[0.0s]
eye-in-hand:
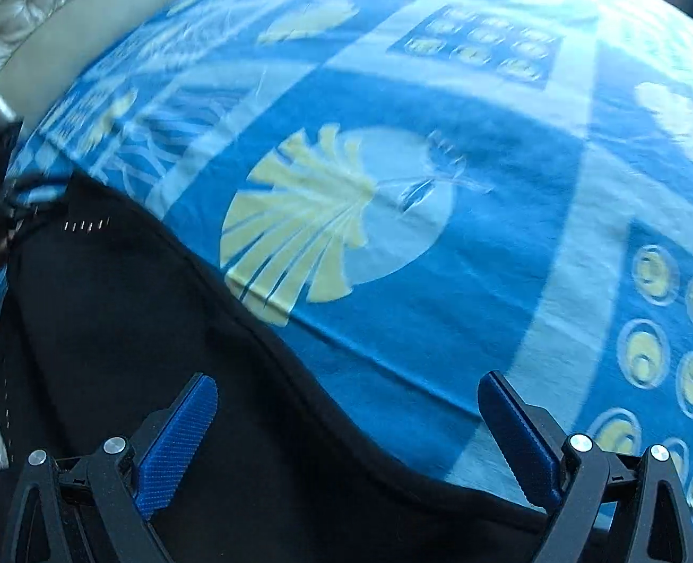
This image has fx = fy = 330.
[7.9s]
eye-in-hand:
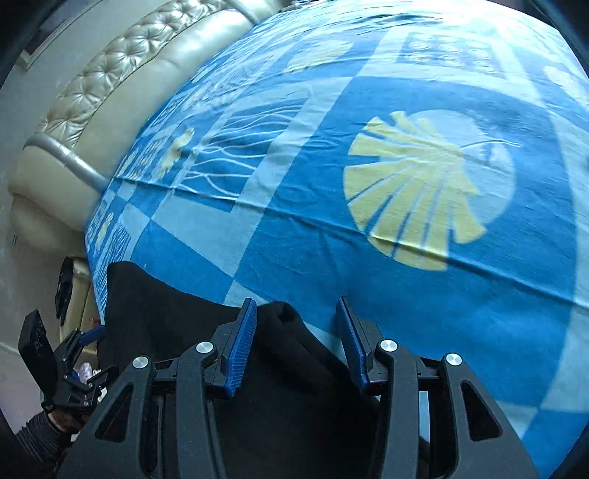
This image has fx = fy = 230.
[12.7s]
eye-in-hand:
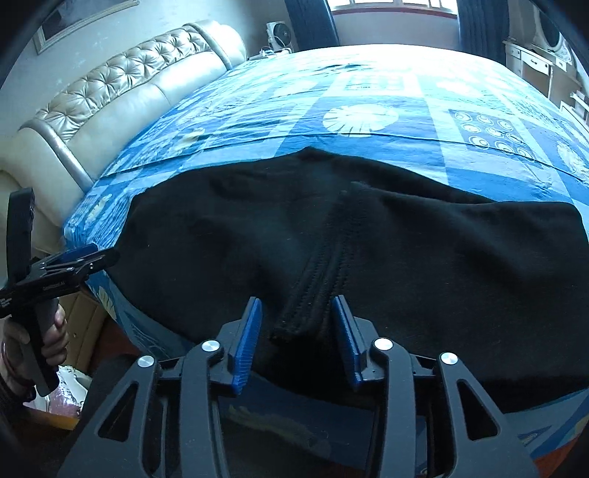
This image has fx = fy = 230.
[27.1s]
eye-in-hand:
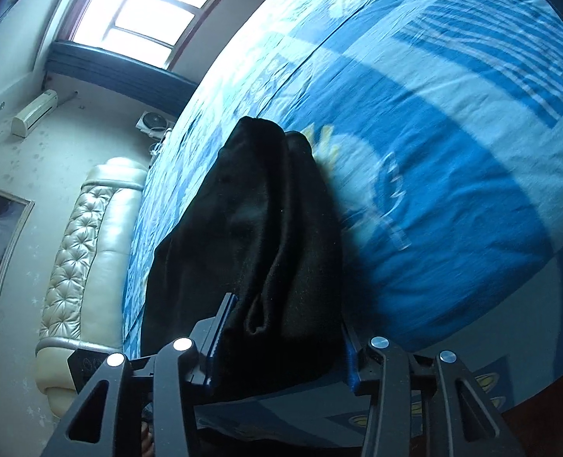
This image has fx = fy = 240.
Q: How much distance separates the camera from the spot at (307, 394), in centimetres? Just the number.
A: 13.1
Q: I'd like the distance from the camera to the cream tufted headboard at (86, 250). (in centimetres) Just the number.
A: 112.1
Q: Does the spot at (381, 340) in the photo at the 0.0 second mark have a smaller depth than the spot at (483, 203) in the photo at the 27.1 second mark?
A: No.
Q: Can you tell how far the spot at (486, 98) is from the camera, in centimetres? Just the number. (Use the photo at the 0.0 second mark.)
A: 17.9
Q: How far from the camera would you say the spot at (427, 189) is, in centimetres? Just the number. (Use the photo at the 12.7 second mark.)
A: 16.0
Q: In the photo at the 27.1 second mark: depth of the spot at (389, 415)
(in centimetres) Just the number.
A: 4.1
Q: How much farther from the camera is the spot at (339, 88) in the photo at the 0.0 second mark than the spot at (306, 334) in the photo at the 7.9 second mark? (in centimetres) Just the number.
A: 9.0
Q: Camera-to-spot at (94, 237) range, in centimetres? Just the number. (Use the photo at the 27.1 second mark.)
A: 120.4
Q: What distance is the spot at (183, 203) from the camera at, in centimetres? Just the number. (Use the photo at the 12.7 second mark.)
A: 21.2
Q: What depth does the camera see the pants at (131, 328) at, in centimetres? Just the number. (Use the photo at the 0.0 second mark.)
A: 14.9
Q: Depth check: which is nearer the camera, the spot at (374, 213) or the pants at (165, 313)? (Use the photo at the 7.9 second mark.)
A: spot at (374, 213)
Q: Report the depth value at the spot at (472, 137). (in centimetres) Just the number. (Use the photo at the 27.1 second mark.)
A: 8.6
